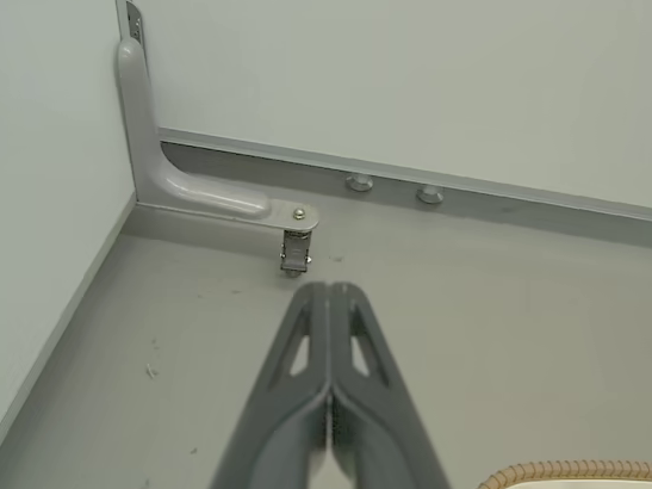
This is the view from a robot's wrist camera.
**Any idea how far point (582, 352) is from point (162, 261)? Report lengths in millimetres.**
434

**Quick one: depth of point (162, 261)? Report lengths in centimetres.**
57.6

